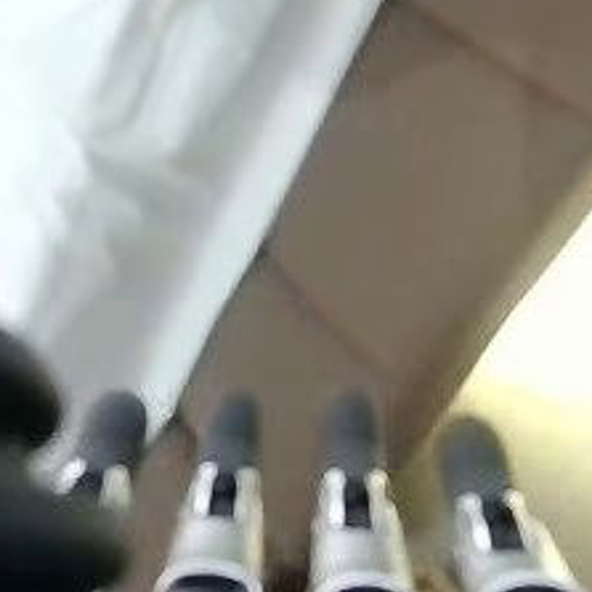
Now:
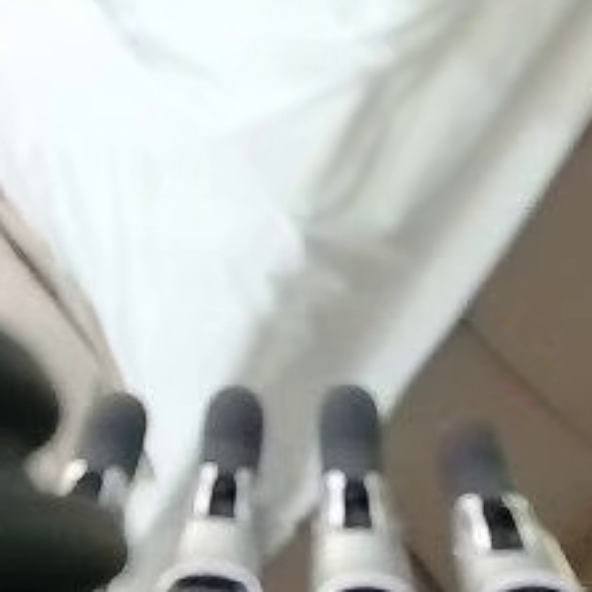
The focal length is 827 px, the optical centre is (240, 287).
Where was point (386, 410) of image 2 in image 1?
[198, 348]
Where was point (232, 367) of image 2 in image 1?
[31, 293]
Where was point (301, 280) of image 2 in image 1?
[89, 200]
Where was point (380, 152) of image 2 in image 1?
[155, 71]
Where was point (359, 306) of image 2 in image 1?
[156, 235]
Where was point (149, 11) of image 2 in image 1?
out of view
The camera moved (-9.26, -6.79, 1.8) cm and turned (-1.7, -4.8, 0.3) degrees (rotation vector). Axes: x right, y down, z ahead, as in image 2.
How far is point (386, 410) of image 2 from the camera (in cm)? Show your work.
In image 1: (198, 348)
Lens distortion: small
Without the rotation = (198, 348) rotated by (1.7, 4.8, -0.3) degrees = (268, 323)
Parallax in x = 268 − 386 = -118 px
Pixels from centre = 268 − 240 = 28 px
Depth = (focal length × move right − pixels from centre × move ahead) ÷ parallax = (827 × (-9.26) − 28 × 1.8) ÷ (-118) = (-7658.02 − 50.4) ÷ (-118) = -7708.42 ÷ (-118) = 65.3 cm
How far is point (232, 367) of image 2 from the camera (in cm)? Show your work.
In image 1: (31, 293)
Lens distortion: small
Without the rotation = (31, 293) rotated by (1.7, 4.8, -0.3) degrees = (103, 269)
Parallax in x = 103 − 232 = -129 px
Pixels from centre = 103 − 240 = -137 px
Depth = (focal length × move right − pixels from centre × move ahead) ÷ parallax = (827 × (-9.26) − (-137) × 1.8) ÷ (-129) = (-7658.02 − (-246.6)) ÷ (-129) = -7411.42 ÷ (-129) = 57.5 cm
